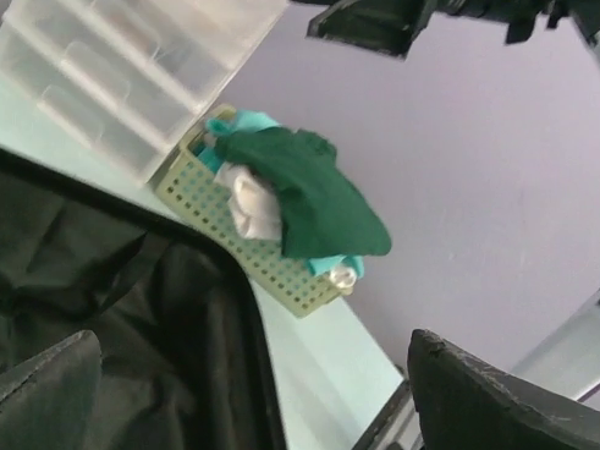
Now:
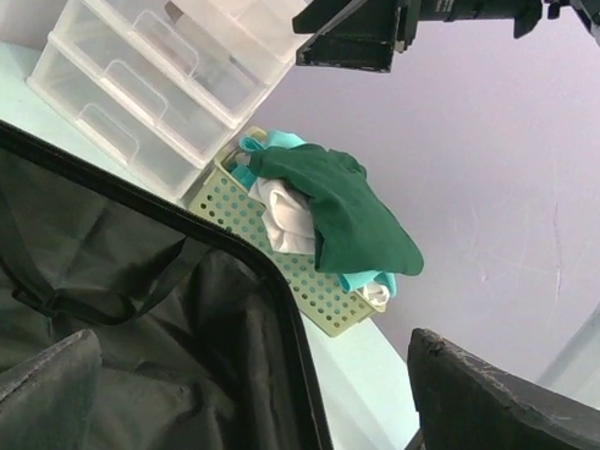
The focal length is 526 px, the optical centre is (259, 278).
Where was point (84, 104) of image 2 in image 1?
[45, 86]
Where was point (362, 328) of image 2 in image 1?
[330, 309]
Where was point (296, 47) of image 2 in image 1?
[267, 29]
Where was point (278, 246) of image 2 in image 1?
[244, 231]
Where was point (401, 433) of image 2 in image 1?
[366, 411]
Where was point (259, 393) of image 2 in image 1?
[218, 388]
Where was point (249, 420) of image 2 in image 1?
[209, 414]
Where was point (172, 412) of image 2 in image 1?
[133, 409]
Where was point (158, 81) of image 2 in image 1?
[119, 64]
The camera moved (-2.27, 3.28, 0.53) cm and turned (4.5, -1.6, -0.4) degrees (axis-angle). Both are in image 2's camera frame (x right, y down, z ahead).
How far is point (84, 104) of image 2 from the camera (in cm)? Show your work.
In image 1: (45, 86)
Lens distortion: small
Without the rotation = (45, 86) rotated by (-4.5, 1.6, 0.4) degrees = (68, 132)
Shift in y = 132 - 104 = 28 px
Pixels from centre = 132 - 278 = -146 px
Depth = (focal length × move down - pixels from centre × move ahead) / shift = (526 × 3.28 - (-146) × 0.53) / 28 = (1725.28 - (-77.38)) / 28 = 1802.66 / 28 = 64.4 cm
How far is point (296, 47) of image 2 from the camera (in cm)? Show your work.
In image 1: (267, 29)
Lens distortion: small
Without the rotation = (267, 29) rotated by (-4.5, 1.6, 0.4) degrees = (283, 78)
Shift in y = 78 - 47 = 31 px
Pixels from centre = 78 - 278 = -200 px
Depth = (focal length × move down - pixels from centre × move ahead) / shift = (526 × 3.28 - (-200) × 0.53) / 31 = (1725.28 - (-106)) / 31 = 1831.28 / 31 = 59.1 cm
